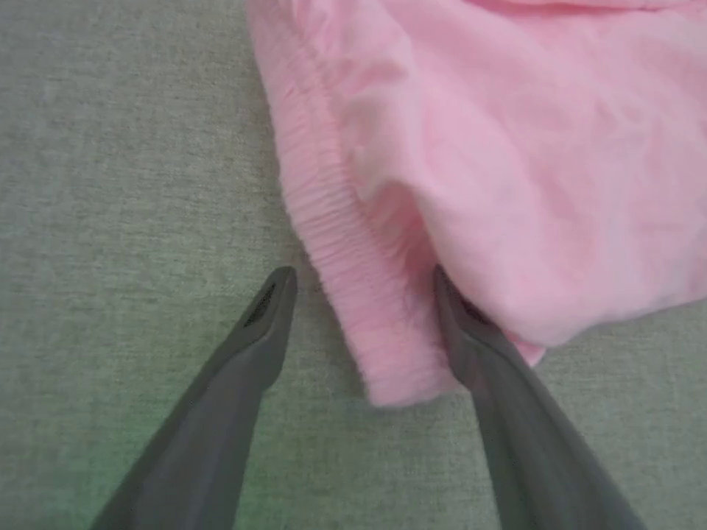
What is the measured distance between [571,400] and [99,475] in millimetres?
135

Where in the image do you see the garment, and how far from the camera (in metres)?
[545, 147], 0.103 metres

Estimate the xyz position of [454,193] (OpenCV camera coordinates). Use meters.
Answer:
(0.024, -0.018, 0.087)

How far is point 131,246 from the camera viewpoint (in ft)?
0.33

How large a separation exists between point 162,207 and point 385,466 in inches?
3.82

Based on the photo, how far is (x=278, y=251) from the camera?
107 mm

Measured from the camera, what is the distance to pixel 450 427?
0.11 metres

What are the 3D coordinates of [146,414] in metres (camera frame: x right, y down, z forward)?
(-0.052, 0.038, 0.090)

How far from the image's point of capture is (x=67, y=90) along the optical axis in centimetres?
10.8

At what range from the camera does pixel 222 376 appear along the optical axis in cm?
6.9

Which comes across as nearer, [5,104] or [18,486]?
[18,486]

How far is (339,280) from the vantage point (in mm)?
100

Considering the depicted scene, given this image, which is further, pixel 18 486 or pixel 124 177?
pixel 124 177

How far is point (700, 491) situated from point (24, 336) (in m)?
0.22

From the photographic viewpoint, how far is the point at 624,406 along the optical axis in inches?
4.75

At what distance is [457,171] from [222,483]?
0.08 m

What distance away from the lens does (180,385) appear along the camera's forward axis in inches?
3.68
